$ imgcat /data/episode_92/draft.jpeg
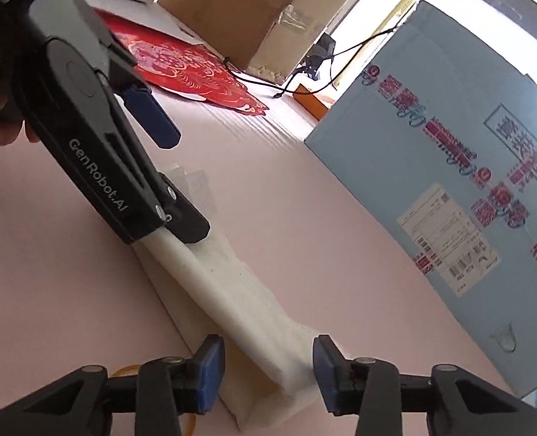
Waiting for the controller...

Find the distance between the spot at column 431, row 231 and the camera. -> 434 millimeters
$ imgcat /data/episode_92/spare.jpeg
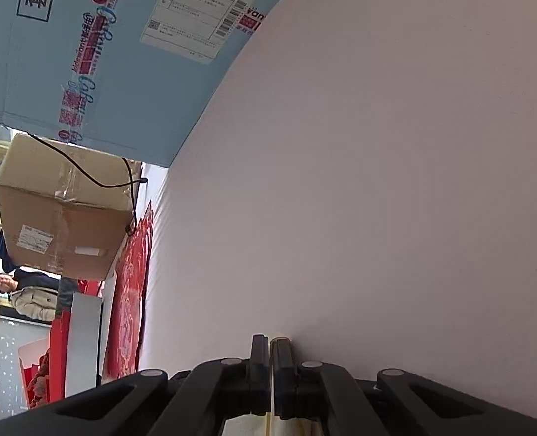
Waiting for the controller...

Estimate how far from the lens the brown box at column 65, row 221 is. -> 663 millimeters
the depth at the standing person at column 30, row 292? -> 3059 millimeters
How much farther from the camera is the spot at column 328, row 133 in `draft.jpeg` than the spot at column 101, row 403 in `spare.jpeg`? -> 440 millimeters
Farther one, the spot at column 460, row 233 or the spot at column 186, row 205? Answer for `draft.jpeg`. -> the spot at column 460, row 233
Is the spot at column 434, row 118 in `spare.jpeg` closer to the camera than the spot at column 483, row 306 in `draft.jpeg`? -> yes
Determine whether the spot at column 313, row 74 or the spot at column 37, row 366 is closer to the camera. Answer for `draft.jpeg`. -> the spot at column 37, row 366
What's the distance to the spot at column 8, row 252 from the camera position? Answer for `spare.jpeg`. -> 778 millimeters
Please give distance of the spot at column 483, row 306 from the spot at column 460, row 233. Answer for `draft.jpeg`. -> 96 millimeters
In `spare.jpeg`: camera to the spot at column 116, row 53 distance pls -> 322 millimeters
